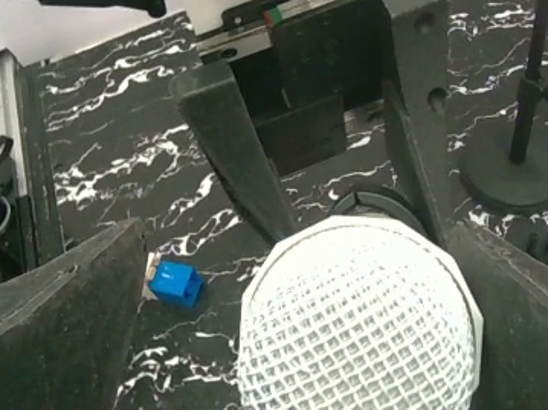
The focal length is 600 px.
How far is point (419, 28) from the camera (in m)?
0.202
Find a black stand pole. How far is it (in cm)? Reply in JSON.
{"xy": [516, 177], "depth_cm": 62.4}
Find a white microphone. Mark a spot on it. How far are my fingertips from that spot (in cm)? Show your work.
Where the fingertips would meet: pixel (295, 233), depth ~ 14.9 cm
White microphone: pixel (364, 322), depth ~ 10.6 cm
Forward = object depth - fingertip depth = 10.6 - 14.9 = -4.3 cm
Right of the fingertips ~ 1.3 cm
Down from the fingertips ~ 1.0 cm
Distance = sqrt(forward**2 + right**2 + down**2) = sqrt((-4.3)**2 + 1.3**2 + 1.0**2) = 4.6 cm
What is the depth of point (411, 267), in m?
0.109
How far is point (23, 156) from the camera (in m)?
0.782
